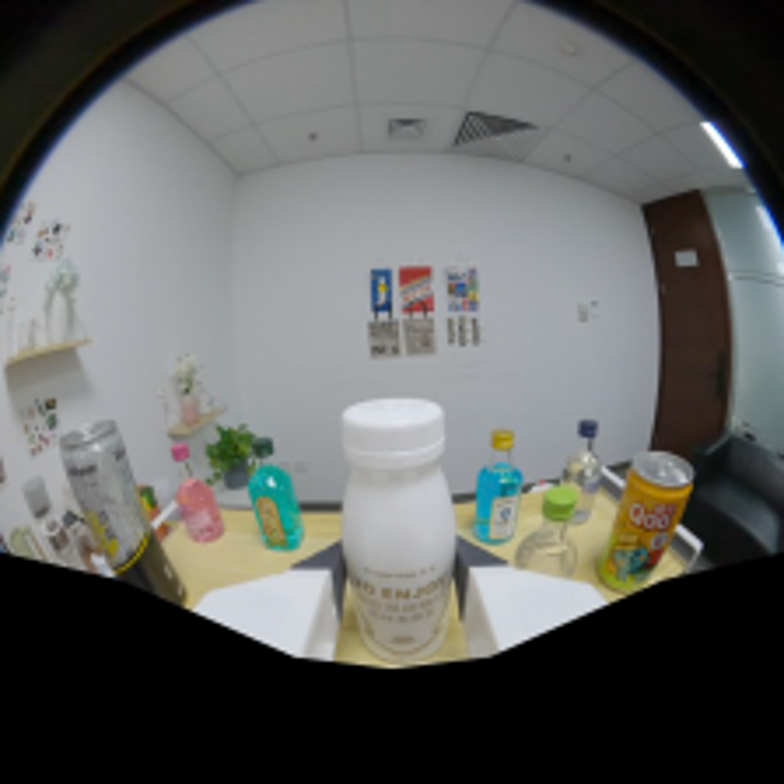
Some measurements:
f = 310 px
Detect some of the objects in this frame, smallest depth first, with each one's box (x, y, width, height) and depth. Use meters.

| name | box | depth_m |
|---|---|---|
| clear bottle with green cap | [514, 486, 64, 92] | 0.131 |
| blue liquid bottle | [472, 430, 53, 116] | 0.222 |
| clear bottle with blue cap | [560, 420, 42, 105] | 0.223 |
| teal liquid bottle | [248, 438, 56, 112] | 0.223 |
| pink liquid bottle | [172, 444, 52, 98] | 0.227 |
| green potted plant | [206, 424, 50, 66] | 1.238 |

